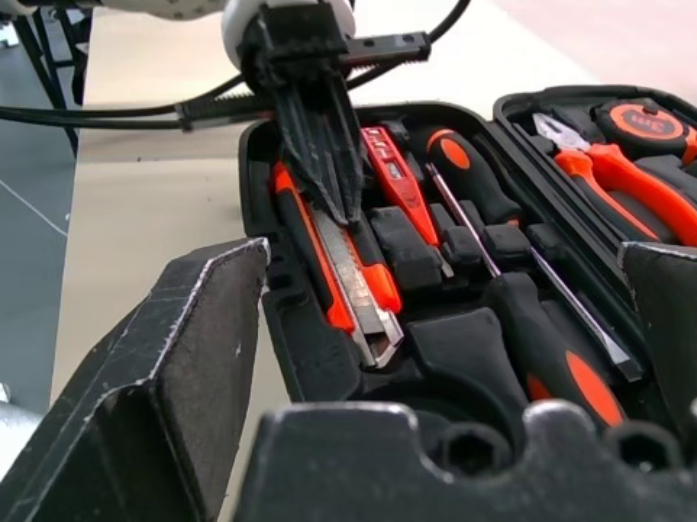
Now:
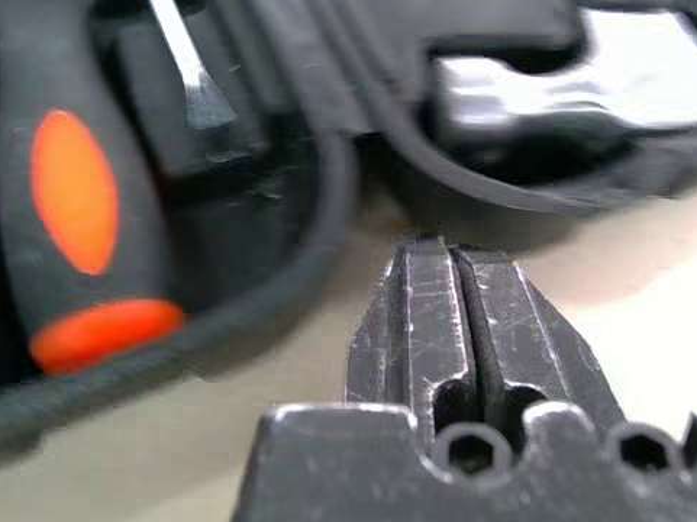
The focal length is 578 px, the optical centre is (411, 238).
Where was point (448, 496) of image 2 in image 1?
on the gripper
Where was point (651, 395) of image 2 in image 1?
out of view
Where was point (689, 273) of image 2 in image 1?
out of view
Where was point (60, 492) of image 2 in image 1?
out of view
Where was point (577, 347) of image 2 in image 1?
on the gripper
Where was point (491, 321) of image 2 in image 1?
out of view
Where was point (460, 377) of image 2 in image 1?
out of view
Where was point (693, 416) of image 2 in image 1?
on the gripper
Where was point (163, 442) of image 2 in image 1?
out of view
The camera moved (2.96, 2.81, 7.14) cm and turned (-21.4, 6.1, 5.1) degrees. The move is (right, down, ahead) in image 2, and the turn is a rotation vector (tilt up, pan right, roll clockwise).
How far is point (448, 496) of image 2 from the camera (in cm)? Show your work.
Same point in image 1: it moves with the camera, so can't triangulate
Depth ≈ 4.4 cm
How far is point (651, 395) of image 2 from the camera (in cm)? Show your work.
Same point in image 1: out of view, so can't triangulate
Depth ≈ 11.4 cm
